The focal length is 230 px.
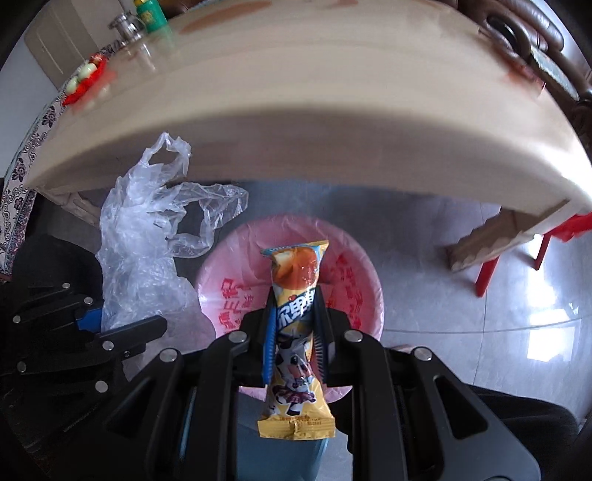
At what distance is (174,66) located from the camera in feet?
0.638

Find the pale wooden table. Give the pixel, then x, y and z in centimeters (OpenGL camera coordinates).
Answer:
(296,92), at (0.0, 10.2, -13.6)

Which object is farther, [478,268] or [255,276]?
[478,268]

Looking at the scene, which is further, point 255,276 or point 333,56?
point 255,276

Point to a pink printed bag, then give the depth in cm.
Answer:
(355,281), 32.0 cm

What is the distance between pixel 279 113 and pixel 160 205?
0.097 meters

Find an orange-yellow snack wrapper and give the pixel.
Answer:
(296, 314)

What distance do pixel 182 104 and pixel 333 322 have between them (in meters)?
0.198

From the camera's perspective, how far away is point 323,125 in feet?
0.460

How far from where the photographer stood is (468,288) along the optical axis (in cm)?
48.4

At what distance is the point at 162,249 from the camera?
0.398 feet

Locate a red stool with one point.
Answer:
(492, 266)

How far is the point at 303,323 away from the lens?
9.5cm

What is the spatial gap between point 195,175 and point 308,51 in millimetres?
189

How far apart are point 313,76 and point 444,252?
574 mm

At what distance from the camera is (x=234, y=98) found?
0.143 m

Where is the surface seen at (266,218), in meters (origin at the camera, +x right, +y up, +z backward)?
(-0.041, 0.028, -0.314)

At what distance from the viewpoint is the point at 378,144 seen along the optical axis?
14.6cm

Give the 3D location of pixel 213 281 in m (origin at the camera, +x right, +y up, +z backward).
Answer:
(-0.122, -0.064, -0.318)

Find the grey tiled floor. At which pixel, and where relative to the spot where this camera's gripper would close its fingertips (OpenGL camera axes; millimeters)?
(425, 296), offset (329, -111, -371)

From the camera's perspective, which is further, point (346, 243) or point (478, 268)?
point (478, 268)

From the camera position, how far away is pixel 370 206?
1.963ft
